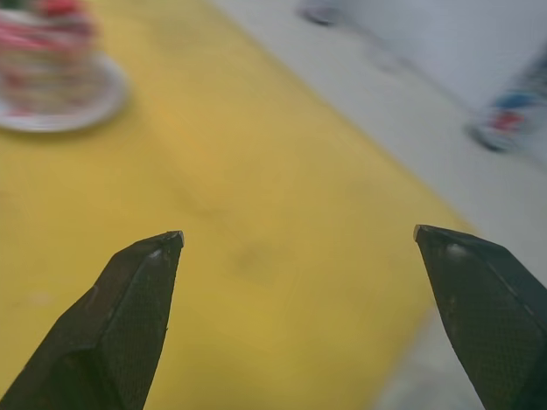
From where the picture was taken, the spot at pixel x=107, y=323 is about 2.3 in away.
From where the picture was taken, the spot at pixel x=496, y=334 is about 2.6 in away.
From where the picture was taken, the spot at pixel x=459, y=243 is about 3.1 in away.
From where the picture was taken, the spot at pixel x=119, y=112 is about 11.4 in away.
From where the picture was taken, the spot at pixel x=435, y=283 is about 3.6 in away.
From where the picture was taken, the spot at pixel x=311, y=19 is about 22.0 in away.
